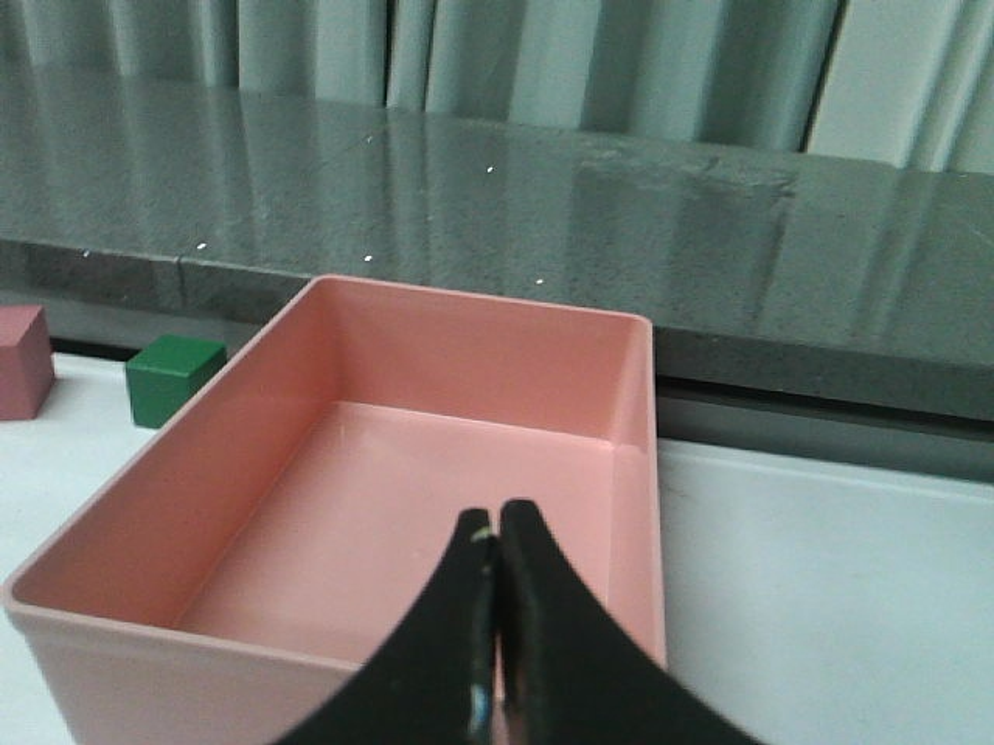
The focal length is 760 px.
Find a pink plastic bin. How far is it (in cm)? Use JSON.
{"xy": [250, 557], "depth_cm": 43.3}
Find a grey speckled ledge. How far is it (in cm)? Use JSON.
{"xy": [805, 275], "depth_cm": 64.3}
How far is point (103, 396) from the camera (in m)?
0.571
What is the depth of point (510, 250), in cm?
64.4
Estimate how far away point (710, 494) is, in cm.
52.2
